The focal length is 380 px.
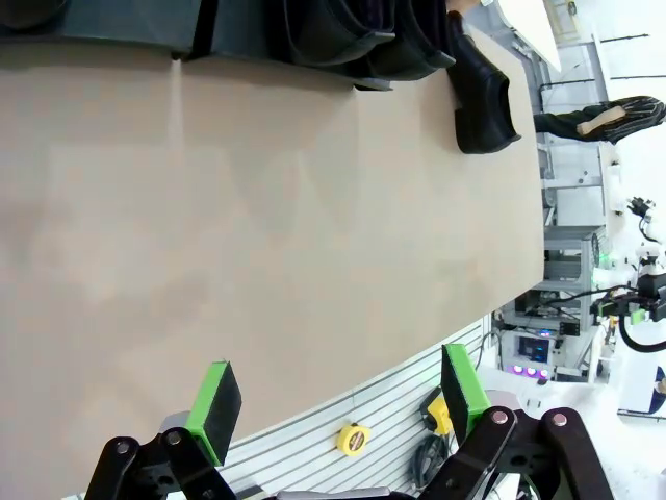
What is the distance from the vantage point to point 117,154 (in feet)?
0.893

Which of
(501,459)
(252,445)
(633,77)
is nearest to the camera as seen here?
(501,459)

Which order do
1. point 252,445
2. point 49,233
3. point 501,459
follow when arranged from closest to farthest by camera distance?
point 501,459 → point 49,233 → point 252,445

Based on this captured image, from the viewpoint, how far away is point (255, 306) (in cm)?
36.6

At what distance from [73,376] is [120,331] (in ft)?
0.193

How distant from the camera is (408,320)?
1.723 ft

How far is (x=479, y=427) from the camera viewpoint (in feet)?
0.296

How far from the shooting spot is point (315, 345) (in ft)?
1.369

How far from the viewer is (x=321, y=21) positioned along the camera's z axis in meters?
0.241

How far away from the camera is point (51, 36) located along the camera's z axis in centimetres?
17.6

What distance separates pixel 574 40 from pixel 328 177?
4566mm

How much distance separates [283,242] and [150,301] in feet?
0.484

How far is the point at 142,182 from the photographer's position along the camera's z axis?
28.9 cm

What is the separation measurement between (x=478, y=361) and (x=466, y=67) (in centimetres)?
71.8

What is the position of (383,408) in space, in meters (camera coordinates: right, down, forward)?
(0.100, 0.305, 0.715)

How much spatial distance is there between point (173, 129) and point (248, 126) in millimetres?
78

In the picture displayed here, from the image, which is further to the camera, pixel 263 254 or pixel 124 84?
pixel 263 254

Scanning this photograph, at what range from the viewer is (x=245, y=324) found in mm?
359

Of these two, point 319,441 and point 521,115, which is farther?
point 521,115

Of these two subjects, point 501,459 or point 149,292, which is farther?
point 149,292

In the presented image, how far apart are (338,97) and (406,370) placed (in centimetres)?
55.6

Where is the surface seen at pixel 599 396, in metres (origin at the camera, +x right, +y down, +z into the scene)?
(0.608, 0.319, 0.671)

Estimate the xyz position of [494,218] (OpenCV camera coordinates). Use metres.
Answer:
(0.316, -0.075, 0.695)
